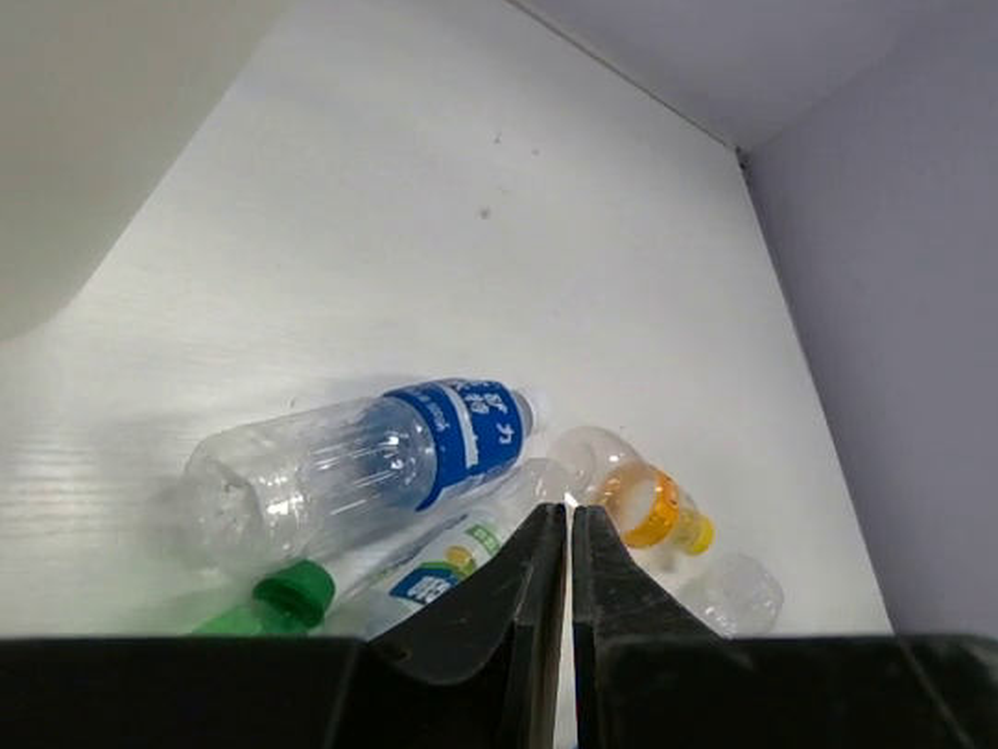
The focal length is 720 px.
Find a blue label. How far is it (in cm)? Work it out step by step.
Position in the image: (473, 417)
Endpoints: (447, 381), (475, 484)
Apparent size = sqrt((475 - 447)^2 + (484 - 381)^2) = 107 px
Physical size: about 5.5 cm
Depth = focal length * physical size / apparent size = 720 * 5.5 / 107 = 37.0 cm
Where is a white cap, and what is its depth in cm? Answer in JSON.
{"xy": [530, 397], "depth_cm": 44.0}
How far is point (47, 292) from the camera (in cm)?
27.5
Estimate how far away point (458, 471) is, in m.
0.36
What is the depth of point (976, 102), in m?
0.82
